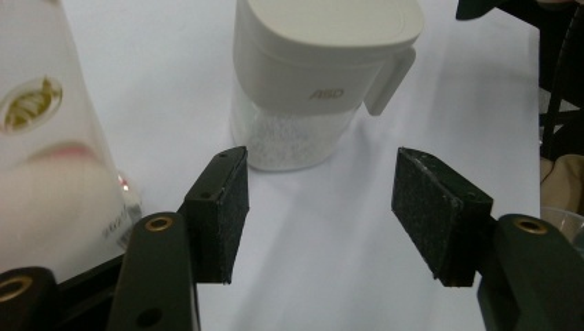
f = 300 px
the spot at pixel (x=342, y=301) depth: 7.0in
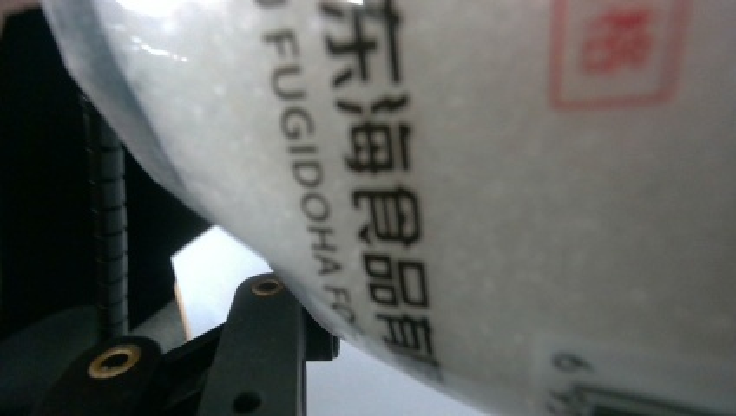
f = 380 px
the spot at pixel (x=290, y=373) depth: 2.6in
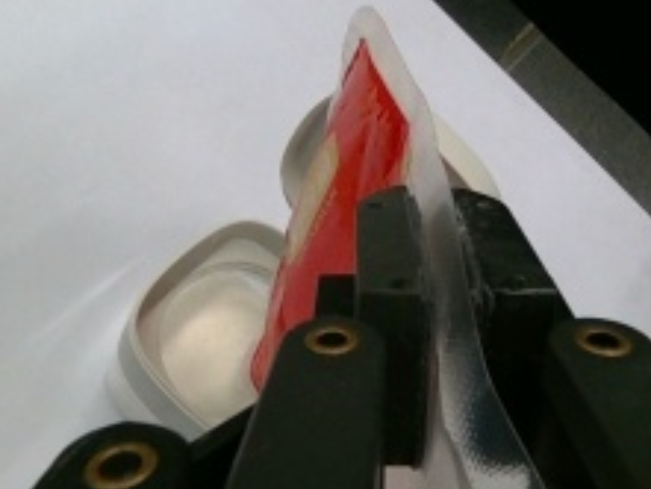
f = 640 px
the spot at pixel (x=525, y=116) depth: 18.3in
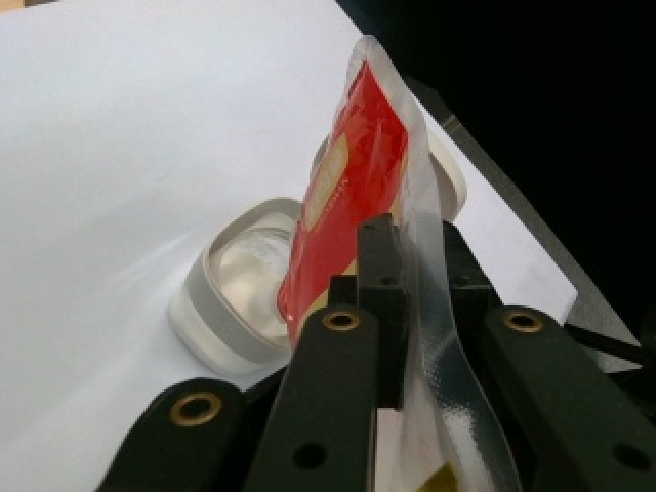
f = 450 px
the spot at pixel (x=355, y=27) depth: 19.2in
